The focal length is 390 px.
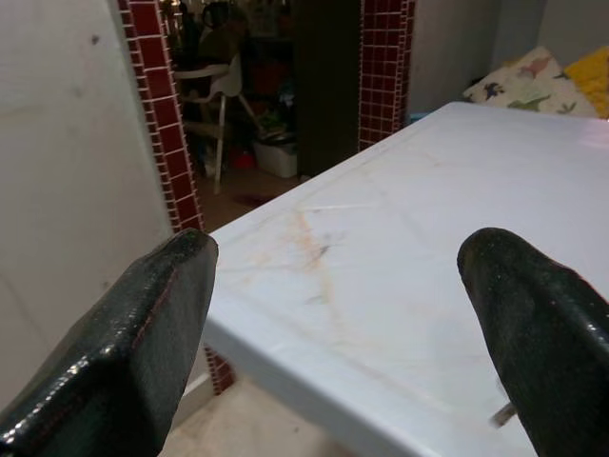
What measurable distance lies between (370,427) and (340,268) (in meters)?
0.15

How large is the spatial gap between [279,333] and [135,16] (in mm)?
609

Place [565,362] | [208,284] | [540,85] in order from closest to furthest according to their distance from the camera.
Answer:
[565,362]
[208,284]
[540,85]

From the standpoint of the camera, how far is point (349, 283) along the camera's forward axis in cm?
33.4

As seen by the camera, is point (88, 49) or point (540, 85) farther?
point (540, 85)

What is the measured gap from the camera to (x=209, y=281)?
98 millimetres

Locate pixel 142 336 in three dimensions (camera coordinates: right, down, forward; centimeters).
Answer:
(-2.5, 1.8, 6.0)

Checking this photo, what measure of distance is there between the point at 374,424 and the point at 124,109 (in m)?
0.68

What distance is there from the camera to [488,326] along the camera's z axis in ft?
0.29

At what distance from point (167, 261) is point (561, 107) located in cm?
136.1

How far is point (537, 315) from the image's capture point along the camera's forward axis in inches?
2.77

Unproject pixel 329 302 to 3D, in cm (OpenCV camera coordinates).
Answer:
(2.2, 6.4, 31.5)

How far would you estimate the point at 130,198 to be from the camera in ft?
2.49

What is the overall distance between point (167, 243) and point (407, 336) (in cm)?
23.1

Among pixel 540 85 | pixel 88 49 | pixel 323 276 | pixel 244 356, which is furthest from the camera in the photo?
pixel 540 85

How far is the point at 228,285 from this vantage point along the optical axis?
33.9 cm

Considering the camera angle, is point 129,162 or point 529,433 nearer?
point 529,433

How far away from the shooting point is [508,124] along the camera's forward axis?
823 millimetres

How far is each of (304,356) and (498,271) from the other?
20.6cm

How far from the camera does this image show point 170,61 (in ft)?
2.33

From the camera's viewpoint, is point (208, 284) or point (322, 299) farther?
point (322, 299)

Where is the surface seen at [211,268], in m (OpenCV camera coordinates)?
(-0.023, 0.012, 0.099)

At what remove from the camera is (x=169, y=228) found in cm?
82.6
